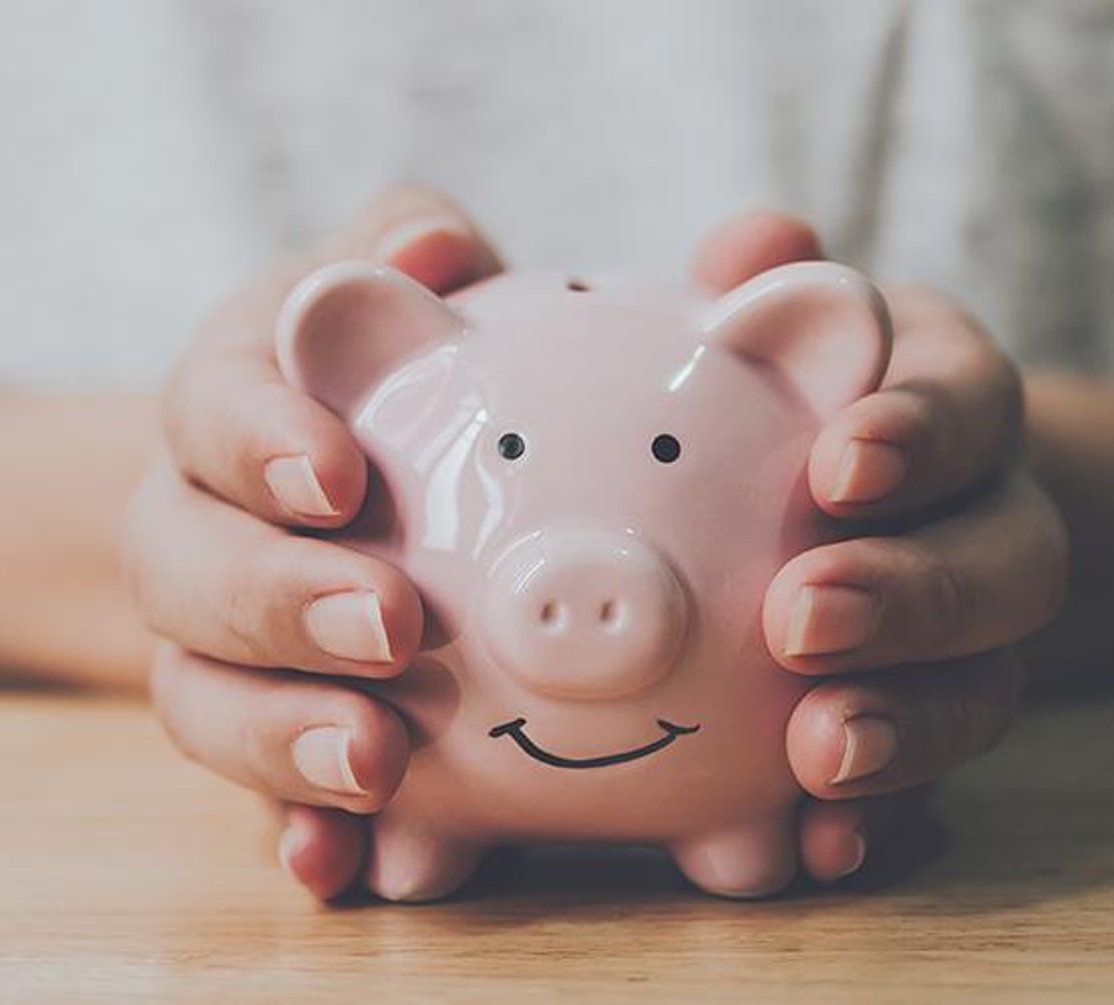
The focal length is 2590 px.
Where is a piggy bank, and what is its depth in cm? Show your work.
Pixel: (586, 551)
Opposite edges: (580, 286), (598, 841)
Apparent size = sqrt((598 - 580)^2 + (841 - 286)^2) = 555 px
Physical size: about 6.9 cm
Distance = focal length * physical size / apparent size = 2590 * 6.9 / 555 = 32.2 cm
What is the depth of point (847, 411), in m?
0.325
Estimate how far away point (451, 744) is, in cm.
32.2
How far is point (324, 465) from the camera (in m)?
0.319
